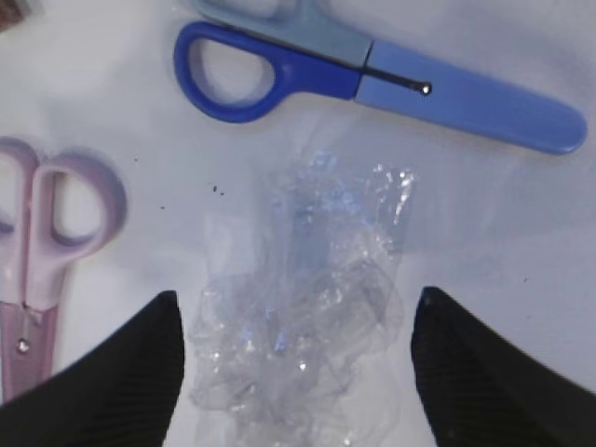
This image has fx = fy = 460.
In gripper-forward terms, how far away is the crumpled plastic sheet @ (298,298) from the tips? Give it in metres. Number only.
0.033
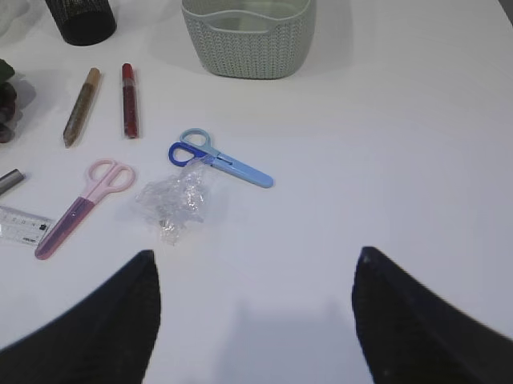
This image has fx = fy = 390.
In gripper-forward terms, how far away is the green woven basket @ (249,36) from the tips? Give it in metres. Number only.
0.368
